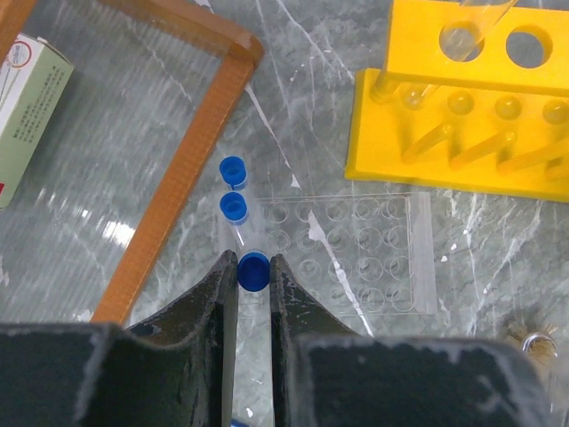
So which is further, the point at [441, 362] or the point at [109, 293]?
The point at [109, 293] is more distant.

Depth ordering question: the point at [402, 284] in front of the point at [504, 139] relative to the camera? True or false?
false

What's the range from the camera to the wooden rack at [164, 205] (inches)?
Roughly 10.0 inches.

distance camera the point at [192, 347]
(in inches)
2.4 inches.

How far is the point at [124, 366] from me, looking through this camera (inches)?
It's about 1.5 inches away.

